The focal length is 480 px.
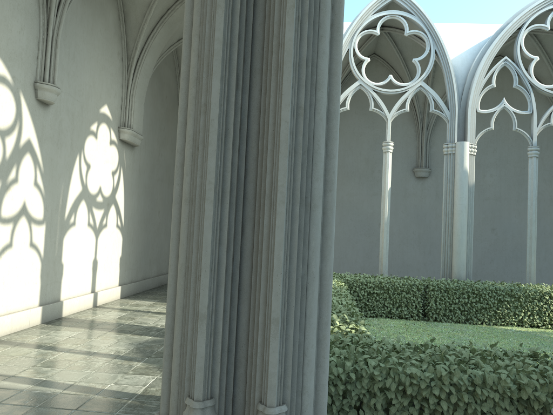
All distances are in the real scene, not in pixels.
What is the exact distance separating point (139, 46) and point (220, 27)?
932cm

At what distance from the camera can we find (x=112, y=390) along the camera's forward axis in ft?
16.8

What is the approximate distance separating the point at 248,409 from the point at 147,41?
34.5 ft

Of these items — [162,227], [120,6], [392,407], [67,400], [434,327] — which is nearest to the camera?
[392,407]

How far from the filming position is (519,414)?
3240 millimetres

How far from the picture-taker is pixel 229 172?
111 inches

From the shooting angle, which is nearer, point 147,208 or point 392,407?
point 392,407

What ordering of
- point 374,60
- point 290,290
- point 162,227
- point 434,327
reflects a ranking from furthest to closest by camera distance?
point 374,60 > point 162,227 > point 434,327 > point 290,290

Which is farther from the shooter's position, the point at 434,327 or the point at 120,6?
the point at 120,6

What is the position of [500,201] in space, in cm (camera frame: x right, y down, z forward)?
(707, -20, 1513)

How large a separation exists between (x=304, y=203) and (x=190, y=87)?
1030 mm

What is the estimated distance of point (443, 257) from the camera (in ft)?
36.5

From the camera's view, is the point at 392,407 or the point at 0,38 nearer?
the point at 392,407

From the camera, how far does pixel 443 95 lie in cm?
1498

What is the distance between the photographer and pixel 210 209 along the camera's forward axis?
8.98 ft

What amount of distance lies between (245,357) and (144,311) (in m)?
7.68

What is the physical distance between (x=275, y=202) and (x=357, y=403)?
1559mm

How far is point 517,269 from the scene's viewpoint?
15.0m

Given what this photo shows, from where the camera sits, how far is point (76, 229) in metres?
9.48

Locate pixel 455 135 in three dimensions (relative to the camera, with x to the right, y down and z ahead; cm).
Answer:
(416, -168, 1114)

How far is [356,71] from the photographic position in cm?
1152

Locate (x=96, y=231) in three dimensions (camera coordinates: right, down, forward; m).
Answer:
(-3.89, 0.51, 10.34)

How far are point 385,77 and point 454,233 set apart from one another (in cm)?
681
